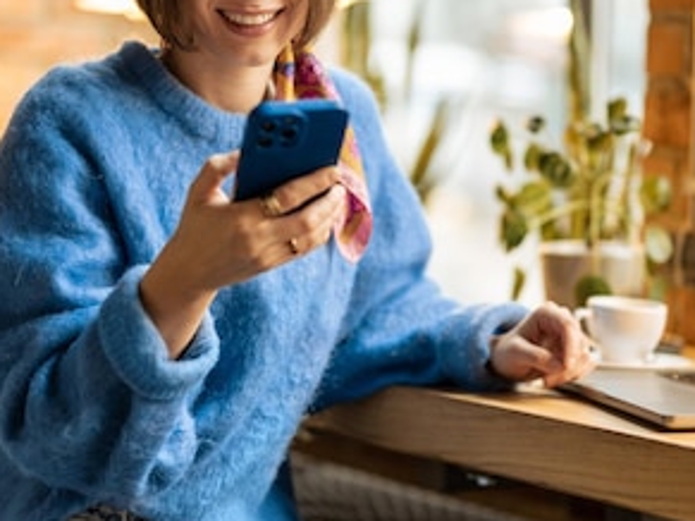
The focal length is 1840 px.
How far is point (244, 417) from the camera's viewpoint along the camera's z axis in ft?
6.11

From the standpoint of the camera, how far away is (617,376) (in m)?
1.98

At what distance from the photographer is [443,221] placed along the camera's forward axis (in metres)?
3.34

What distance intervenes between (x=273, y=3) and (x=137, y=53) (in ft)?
0.55

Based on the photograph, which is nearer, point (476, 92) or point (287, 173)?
point (287, 173)

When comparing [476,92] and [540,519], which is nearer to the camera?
[540,519]

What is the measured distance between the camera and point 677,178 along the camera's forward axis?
248 centimetres

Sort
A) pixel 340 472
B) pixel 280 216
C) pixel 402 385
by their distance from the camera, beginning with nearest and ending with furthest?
pixel 280 216, pixel 402 385, pixel 340 472

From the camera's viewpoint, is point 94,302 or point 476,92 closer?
point 94,302

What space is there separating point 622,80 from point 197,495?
1.33 metres

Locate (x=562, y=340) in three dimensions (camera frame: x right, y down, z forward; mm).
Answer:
(227, 84, 1939)

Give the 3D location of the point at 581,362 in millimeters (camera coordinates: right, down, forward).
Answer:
(247, 107, 1940)

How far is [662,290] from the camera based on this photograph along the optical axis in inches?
94.7

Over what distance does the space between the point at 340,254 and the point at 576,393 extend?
29 cm

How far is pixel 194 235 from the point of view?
5.23 ft

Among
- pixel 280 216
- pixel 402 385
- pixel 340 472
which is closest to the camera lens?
pixel 280 216

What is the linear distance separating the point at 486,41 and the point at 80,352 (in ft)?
5.80

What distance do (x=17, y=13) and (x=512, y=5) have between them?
1320mm

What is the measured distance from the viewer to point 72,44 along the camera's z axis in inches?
161

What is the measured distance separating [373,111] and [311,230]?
541 millimetres

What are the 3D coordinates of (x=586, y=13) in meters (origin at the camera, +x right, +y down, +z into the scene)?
(0.38, -0.40, 2.94)

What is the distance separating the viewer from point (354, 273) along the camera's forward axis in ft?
6.72

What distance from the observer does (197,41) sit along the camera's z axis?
190 centimetres
